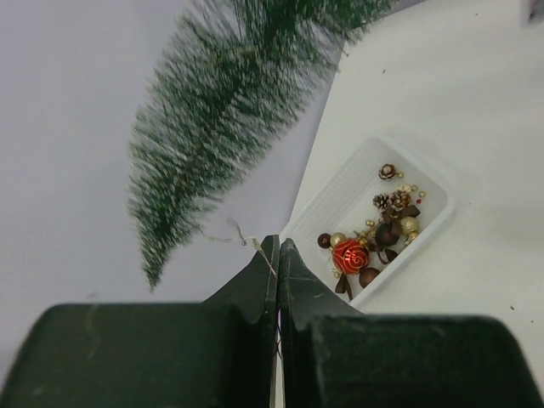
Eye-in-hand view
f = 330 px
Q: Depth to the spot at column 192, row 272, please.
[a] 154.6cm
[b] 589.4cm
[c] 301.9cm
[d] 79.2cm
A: d
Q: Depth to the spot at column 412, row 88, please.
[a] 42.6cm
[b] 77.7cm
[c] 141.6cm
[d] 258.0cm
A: b
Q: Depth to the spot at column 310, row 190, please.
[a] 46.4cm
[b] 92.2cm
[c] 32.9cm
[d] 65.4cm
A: b
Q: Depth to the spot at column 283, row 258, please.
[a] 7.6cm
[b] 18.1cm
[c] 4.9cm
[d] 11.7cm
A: d
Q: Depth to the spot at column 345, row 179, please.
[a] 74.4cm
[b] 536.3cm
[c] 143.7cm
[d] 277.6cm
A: a
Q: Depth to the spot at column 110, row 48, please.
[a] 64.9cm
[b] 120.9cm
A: a
